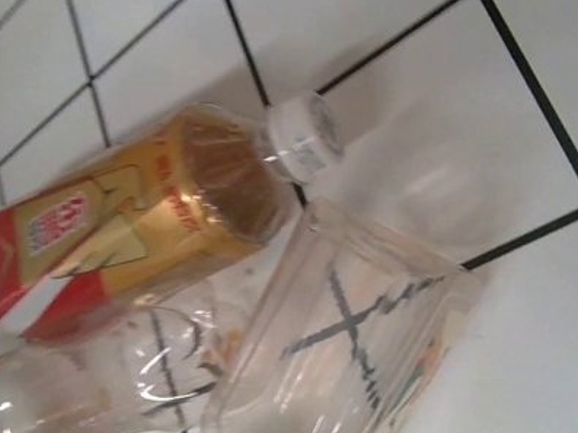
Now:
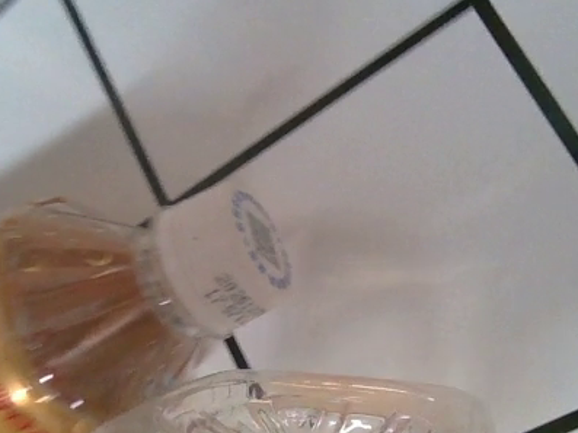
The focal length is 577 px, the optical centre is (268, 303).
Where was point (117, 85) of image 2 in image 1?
[251, 48]
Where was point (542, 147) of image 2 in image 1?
[509, 78]
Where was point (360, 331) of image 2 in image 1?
[387, 197]
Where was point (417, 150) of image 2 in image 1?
[433, 83]
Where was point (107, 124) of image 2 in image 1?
[242, 75]
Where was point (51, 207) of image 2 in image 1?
[207, 106]
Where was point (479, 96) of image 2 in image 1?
[474, 48]
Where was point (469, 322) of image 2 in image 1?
[454, 189]
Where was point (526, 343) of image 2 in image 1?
[488, 200]
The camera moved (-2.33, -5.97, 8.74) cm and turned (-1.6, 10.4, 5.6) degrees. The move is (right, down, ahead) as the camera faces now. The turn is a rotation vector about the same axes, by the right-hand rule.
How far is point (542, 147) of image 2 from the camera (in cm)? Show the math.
Same point in image 1: (509, 78)
Lens distortion: small
Corrected for the turn = (509, 78) rotated by (1.6, -10.4, -5.6) degrees = (373, 55)
Disparity in x = 373 - 542 = -169 px
Pixels from centre = 373 - 268 = 105 px
Depth = (focal length · move right - pixels from centre · move ahead) / disparity = (577 · (-2.33) - 105 · 8.74) / (-169) = (-1344.41 - 917.7) / (-169) = -2262.11 / (-169) = 13.4 cm
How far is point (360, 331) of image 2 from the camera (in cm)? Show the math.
Same point in image 1: (387, 197)
Lens distortion: small
Corrected for the turn = (387, 197) rotated by (1.6, -10.4, -5.6) degrees = (270, 176)
Disparity in y = 176 - 331 = -155 px
Pixels from centre = 176 - 303 = -127 px
Depth = (focal length · move down - pixels from centre · move ahead) / disparity = (577 · (-5.97) - (-127) · 8.74) / (-155) = (-3444.69 - (-1109.98)) / (-155) = -2334.71 / (-155) = 15.1 cm
